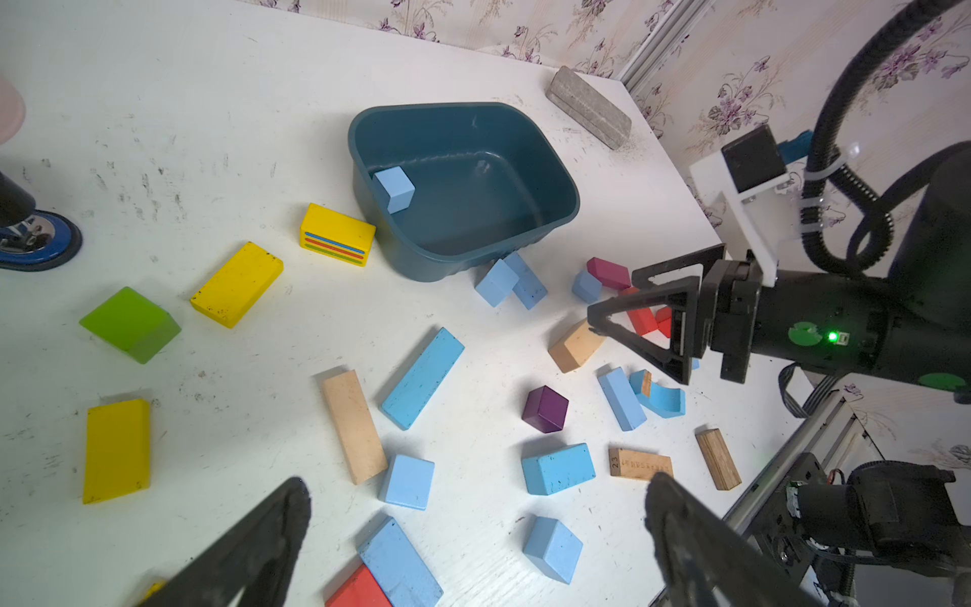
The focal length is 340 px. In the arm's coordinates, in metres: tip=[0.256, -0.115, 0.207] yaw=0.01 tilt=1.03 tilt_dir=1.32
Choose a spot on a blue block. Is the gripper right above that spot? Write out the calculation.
Blue block: pixel (409, 397)
Going straight down, the gripper lands at: (378, 497)
Gap right in the image ≈ 0.016 m
Gap up in the image ≈ 0.067 m
Image right, in the arm's axes = (cos(yaw), sin(yaw)) = (cos(0.01), sin(0.01)) = (1.000, 0.010)
Image up, in the arm's axes = (-sin(yaw), cos(yaw)) = (-0.010, 1.000)
Move = gap right × image right + gap up × image up = 0.016 × (1.000, 0.010) + 0.067 × (-0.010, 1.000) = (0.015, 0.067) m
Target = tip + move = (0.256, -0.115) + (0.015, 0.067) = (0.271, -0.048) m
Length of the move = √(0.015² + 0.067²) = 0.069 m
Lined up (within 0.02 m)? 0.069 ≥ 0.02, so no
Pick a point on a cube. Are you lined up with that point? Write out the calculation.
Cube: pixel (126, 321)
Going straight down, the gripper lands at: (378, 497)
Gap right in the image ≈ -0.168 m
Gap up in the image ≈ 0.089 m
Image right, in the arm's axes = (cos(yaw), sin(yaw)) = (cos(0.01), sin(0.01)) = (1.000, 0.010)
Image up, in the arm's axes = (-sin(yaw), cos(yaw)) = (-0.010, 1.000)
Move = gap right × image right + gap up × image up = -0.168 × (1.000, 0.010) + 0.089 × (-0.010, 1.000) = (-0.169, 0.087) m
Target = tip + move = (0.256, -0.115) + (-0.169, 0.087) = (0.087, -0.028) m
Length of the move = √((-0.169)² + 0.087²) = 0.190 m
Lined up (within 0.02 m)? 0.190 ≥ 0.02, so no
